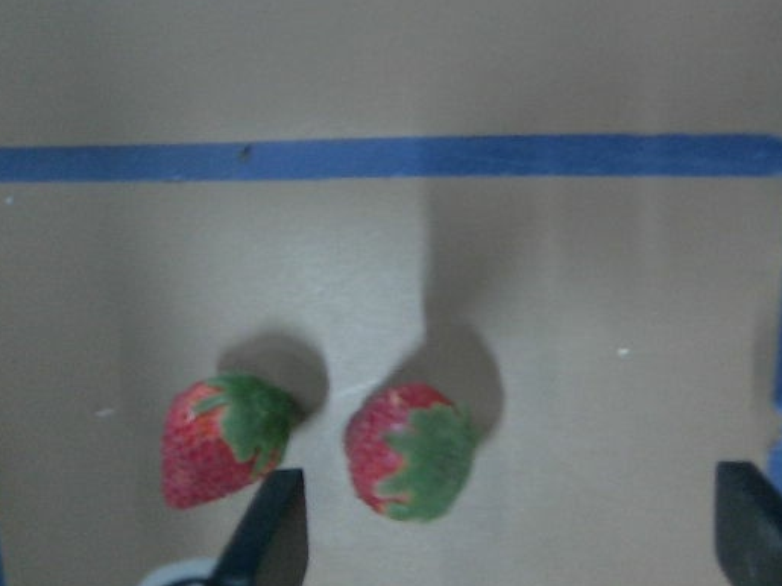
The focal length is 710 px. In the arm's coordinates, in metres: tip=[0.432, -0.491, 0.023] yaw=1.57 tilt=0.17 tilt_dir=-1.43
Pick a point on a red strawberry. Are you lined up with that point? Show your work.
Red strawberry: at (409, 441)
Where the gripper would land: (516, 443)
Offset right in the image ≈ -0.022 m
Offset up in the image ≈ 0.010 m
Image right, in the arm's axes = (cos(yaw), sin(yaw)) = (cos(1.57), sin(1.57)) = (0.001, 1.000)
Image up, in the arm's axes = (-sin(yaw), cos(yaw)) = (-1.000, 0.001)
Move = offset right × image right + offset up × image up = -0.022 × (0.001, 1.000) + 0.010 × (-1.000, 0.001) = (-0.010, -0.022) m
Goal = tip + move = (0.432, -0.491) + (-0.010, -0.022) = (0.422, -0.513) m
Distance to move = √((-0.010)² + (-0.022)²) = 0.024 m
Lined up (within 0.02 m)? 0.024 ≥ 0.02, so no
